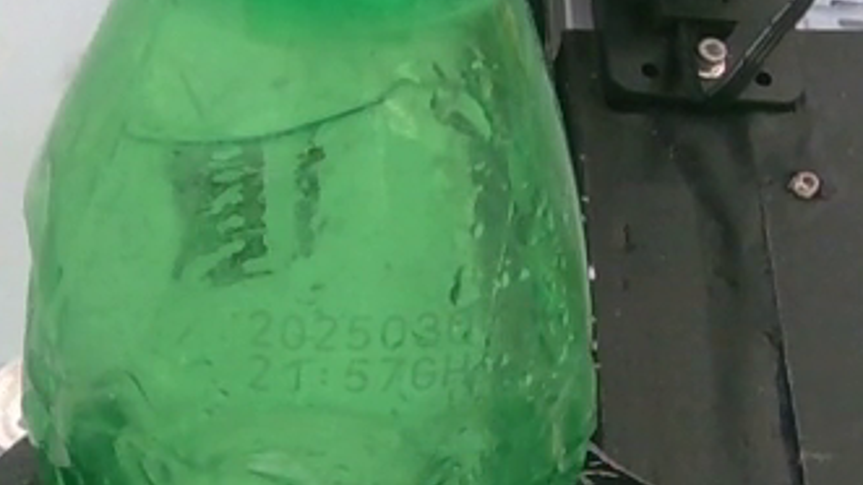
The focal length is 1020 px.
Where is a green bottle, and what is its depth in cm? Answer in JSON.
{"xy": [311, 363], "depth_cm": 8.3}
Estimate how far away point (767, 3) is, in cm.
36.6
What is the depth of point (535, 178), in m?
0.087
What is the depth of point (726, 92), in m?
0.346
